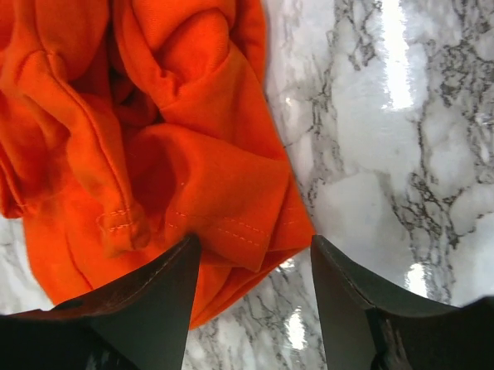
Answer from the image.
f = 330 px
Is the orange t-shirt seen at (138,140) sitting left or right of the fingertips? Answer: For the orange t-shirt seen at (138,140), it's left.
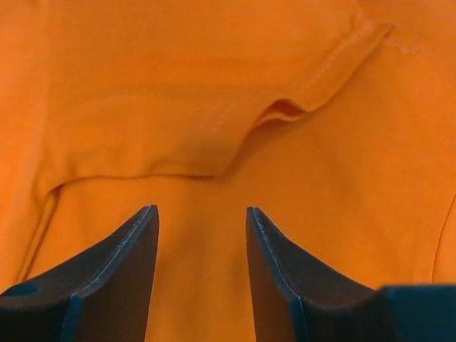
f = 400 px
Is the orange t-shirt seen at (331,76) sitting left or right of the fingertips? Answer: For the orange t-shirt seen at (331,76), it's right.
